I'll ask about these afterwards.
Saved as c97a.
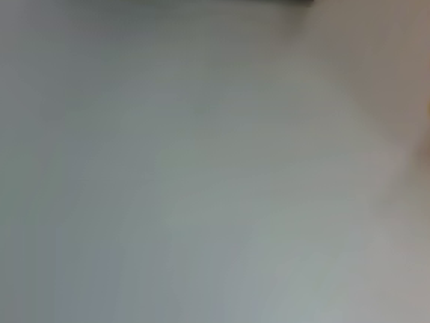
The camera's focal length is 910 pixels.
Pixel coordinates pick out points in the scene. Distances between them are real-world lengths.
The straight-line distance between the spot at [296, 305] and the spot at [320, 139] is 44 mm.
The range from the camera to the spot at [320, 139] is 237 mm.
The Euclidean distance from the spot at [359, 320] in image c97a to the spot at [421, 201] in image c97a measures 34 mm.
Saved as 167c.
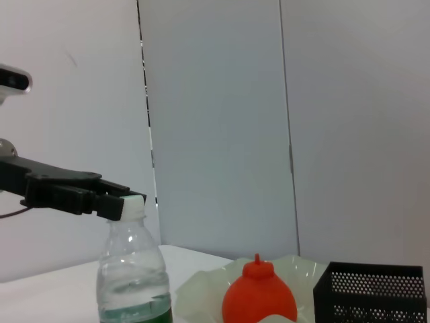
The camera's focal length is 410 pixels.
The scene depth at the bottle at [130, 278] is 409 mm.
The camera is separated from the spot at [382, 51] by 557 mm.
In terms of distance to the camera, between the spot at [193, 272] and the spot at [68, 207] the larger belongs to the spot at [193, 272].
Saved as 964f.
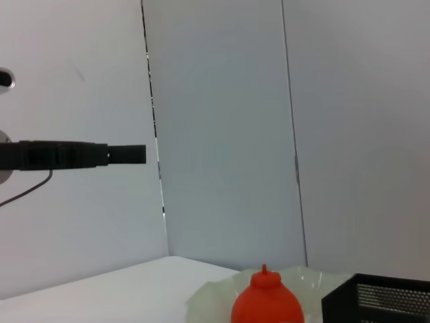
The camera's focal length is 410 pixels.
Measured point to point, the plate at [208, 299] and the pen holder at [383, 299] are 251 mm apart.
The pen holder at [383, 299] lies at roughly 339 mm from the camera.
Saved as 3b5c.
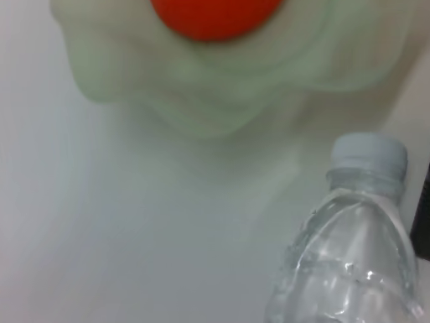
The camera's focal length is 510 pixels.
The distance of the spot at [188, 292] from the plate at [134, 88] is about 127 mm.
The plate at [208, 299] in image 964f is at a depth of 530 mm.
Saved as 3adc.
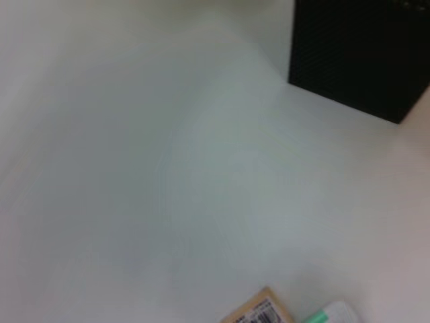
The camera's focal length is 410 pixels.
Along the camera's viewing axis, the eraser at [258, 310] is 219 mm out.
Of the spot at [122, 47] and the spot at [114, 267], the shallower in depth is the spot at [114, 267].
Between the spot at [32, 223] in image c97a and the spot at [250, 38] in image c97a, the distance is 76 mm.
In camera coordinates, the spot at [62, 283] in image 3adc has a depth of 238 mm.
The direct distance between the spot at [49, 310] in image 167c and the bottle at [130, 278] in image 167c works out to 274 mm.
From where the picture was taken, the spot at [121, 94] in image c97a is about 243 mm away.
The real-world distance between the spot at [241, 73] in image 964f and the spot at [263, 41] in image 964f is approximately 74 mm.
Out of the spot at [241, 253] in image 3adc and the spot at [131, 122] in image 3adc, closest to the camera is the spot at [241, 253] in image 3adc.
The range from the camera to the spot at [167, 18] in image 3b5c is 306 mm.
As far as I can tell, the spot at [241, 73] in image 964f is 760 mm from the camera.
